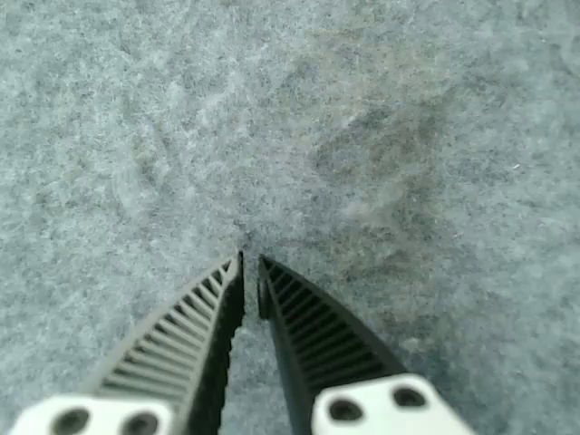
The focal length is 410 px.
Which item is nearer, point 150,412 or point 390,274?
point 150,412

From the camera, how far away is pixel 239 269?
0.418 feet

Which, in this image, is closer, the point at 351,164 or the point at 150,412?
the point at 150,412

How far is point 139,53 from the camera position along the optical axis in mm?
165

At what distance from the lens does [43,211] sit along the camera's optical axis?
0.156 meters

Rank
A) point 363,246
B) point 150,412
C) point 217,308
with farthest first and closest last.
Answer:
point 363,246 → point 217,308 → point 150,412

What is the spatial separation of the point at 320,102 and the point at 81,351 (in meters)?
0.127

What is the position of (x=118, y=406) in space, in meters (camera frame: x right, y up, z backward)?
(-0.030, -0.033, -0.073)

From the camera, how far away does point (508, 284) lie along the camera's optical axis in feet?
0.467

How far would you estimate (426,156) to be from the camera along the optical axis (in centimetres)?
15.3

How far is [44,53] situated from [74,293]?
0.323 feet

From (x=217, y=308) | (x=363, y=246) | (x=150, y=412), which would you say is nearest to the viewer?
(x=150, y=412)

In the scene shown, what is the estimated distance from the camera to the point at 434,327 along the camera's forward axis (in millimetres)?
141

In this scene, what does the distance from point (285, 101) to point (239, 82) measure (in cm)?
2.0

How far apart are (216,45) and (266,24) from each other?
0.073ft

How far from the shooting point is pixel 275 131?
15.6 cm

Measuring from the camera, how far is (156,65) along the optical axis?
0.164 metres

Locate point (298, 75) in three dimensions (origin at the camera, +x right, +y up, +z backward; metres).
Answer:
(0.004, 0.057, -0.160)

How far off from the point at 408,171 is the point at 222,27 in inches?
3.68

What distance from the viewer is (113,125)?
161 mm

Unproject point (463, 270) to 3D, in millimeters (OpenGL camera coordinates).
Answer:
(61, -17, -144)

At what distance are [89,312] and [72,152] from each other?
6.2 centimetres

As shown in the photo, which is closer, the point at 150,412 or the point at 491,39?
the point at 150,412
